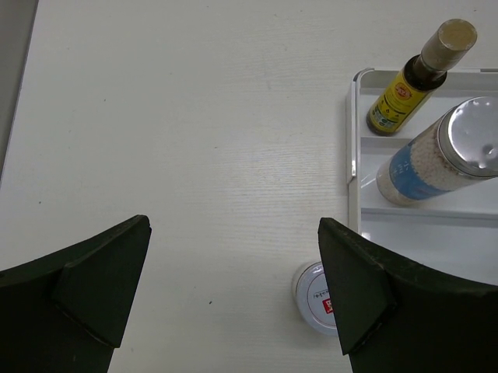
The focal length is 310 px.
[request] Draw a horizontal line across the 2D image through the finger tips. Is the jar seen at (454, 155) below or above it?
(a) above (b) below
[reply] a
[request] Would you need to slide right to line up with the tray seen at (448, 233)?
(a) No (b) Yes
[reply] b
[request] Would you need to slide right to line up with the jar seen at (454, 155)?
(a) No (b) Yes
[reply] b
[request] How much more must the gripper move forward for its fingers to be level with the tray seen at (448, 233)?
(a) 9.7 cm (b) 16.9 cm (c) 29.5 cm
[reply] a
